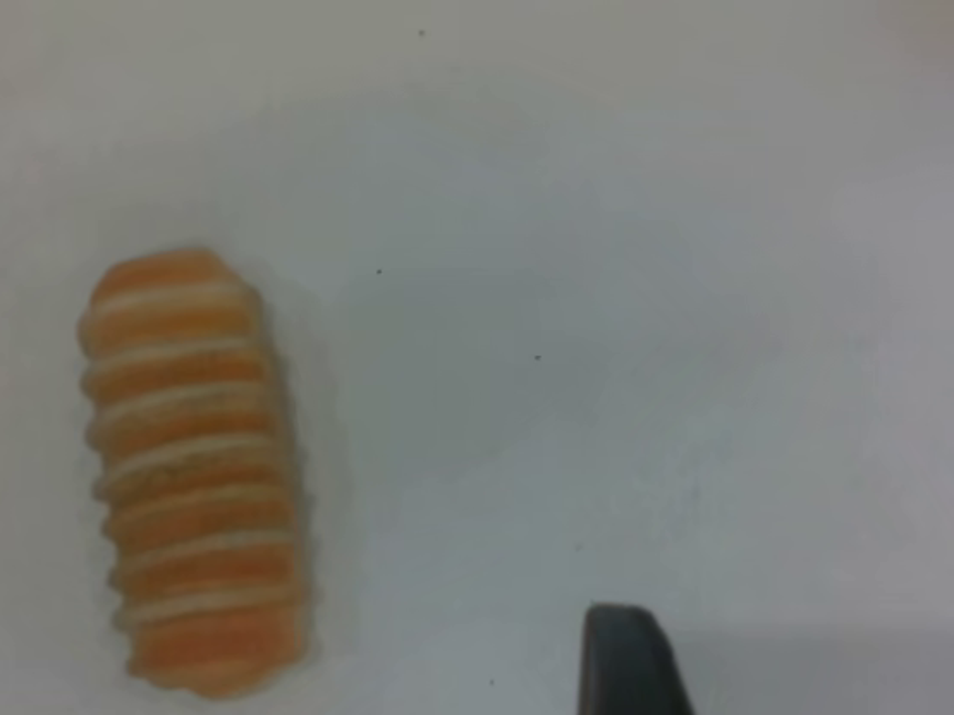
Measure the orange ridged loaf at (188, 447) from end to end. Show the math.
Physical size ≈ 14.6 cm
Opposite edges: (155, 254), (231, 695)
Size in the image = √((231 − 155)² + (695 − 254)²) = 448 px
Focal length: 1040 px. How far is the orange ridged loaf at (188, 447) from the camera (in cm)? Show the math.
Depth = focal length × physical size / size in the image = 1040 × 14.6 / 448 = 33.9 cm
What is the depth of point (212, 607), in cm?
30.3
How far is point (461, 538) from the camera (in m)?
0.341
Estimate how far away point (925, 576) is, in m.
0.316
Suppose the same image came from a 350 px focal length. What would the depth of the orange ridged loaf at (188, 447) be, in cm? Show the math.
Depth = focal length × physical size / size in the image = 350 × 14.6 / 448 = 11.4 cm
